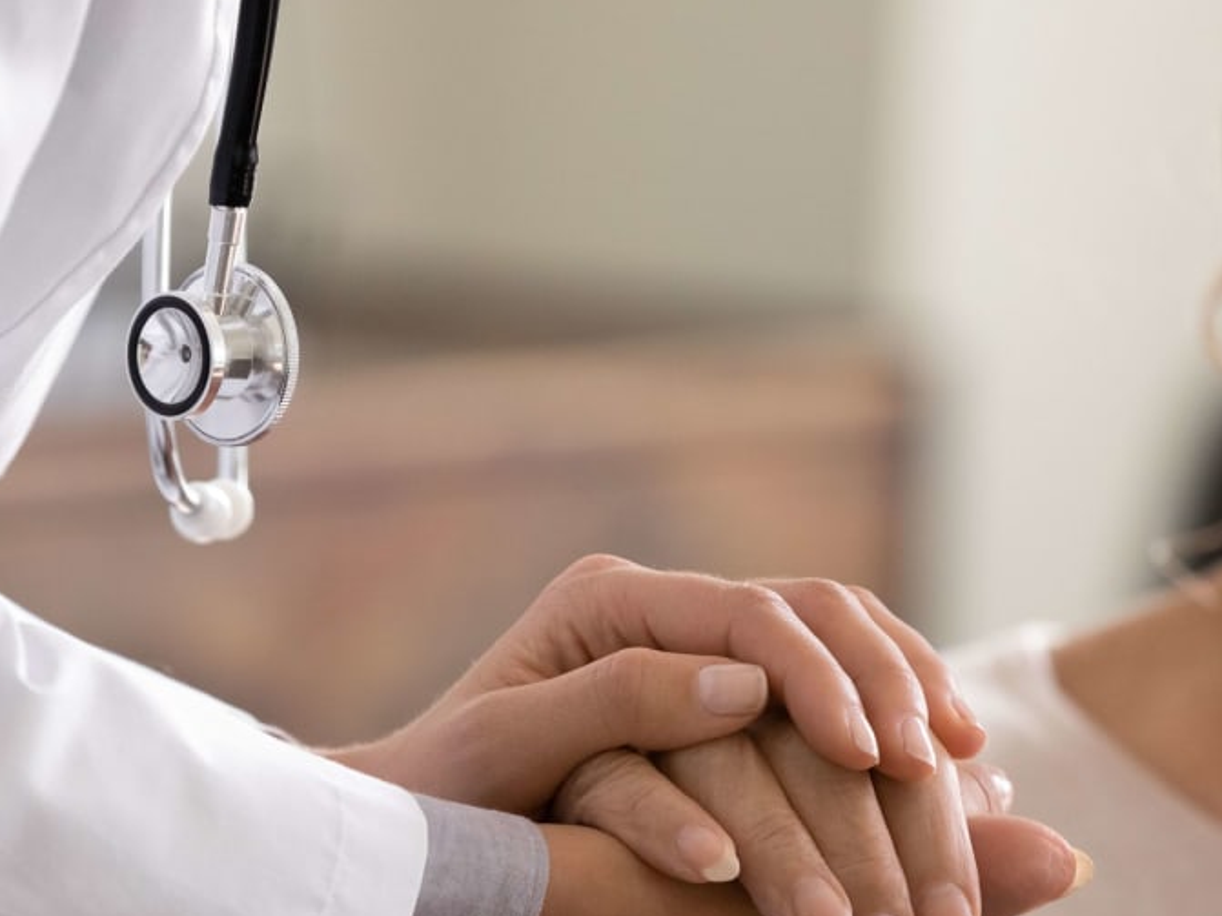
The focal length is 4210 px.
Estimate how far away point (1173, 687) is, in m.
1.500
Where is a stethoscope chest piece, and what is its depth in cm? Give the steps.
Pixel: (217, 357)
Edge pixels: (128, 370), (299, 345)
Span in pixels = sqrt((299 - 128)**2 + (370 - 345)**2) = 173 px
Physical span ~ 4.5 cm
Depth = focal length * physical span / span in pixels = 4210 * 4.5 / 173 = 109.5 cm
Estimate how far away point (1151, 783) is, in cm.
146.5
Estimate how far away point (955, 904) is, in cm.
107.4
